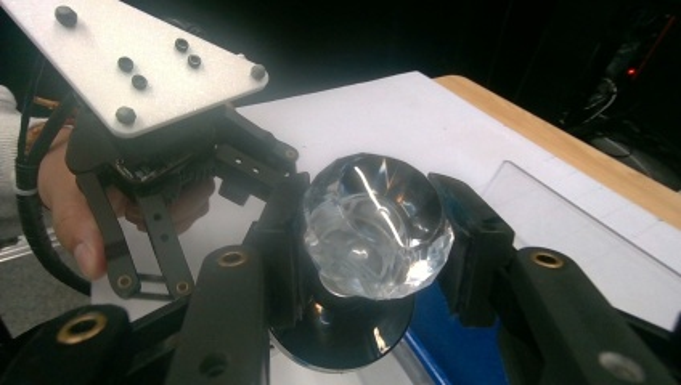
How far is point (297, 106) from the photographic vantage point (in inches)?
19.48

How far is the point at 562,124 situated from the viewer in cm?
161.4

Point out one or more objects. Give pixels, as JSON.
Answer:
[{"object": "faceted clear crystal knob", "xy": [375, 223]}]

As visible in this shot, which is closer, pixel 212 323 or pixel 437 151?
pixel 212 323

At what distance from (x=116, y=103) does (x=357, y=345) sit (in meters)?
0.105

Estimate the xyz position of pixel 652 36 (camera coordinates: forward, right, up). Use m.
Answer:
(1.523, 1.372, 0.686)

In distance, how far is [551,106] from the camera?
1.442 m

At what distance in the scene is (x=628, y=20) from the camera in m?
1.450

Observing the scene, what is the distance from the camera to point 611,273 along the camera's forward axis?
0.210 meters

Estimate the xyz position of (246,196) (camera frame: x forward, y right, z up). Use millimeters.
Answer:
(202, -54, -2)

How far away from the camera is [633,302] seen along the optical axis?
0.202 meters

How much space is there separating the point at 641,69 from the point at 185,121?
6.947 feet

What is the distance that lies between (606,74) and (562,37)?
0.503 metres

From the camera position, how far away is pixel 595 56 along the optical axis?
1.483 meters

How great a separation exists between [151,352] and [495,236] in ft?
0.230

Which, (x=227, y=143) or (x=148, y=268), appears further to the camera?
(x=148, y=268)

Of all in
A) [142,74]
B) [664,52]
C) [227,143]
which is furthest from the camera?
[664,52]

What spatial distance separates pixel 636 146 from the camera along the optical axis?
1.645 m
